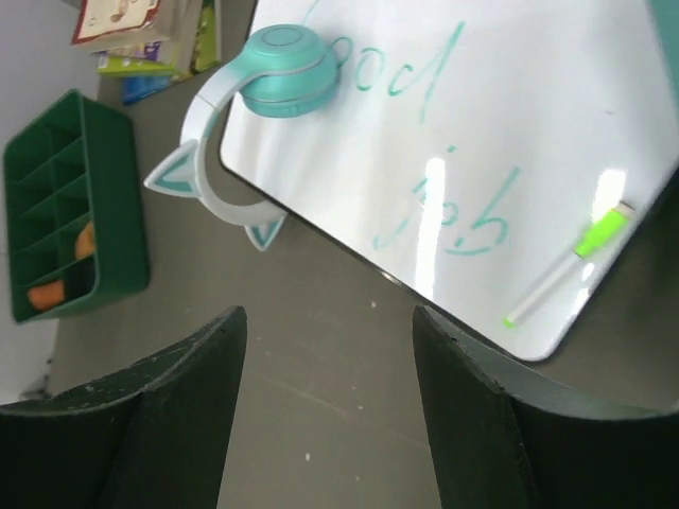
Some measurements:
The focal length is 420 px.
Q1. How much approach distance remains between the fingertips and the whiteboard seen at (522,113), in millimeters? Digits only.
A1. 184

Q2. How far to go forward till I'm level with the marker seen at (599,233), in millimeters? Digits only.
A2. 100

Q3. Sideways move to line up with the marker, please. Use millimeters.
A3. 170 to the right

Q4. Quick one: lateral offset from the jaws to the whiteboard, in millimeters?
A4. 133 to the right

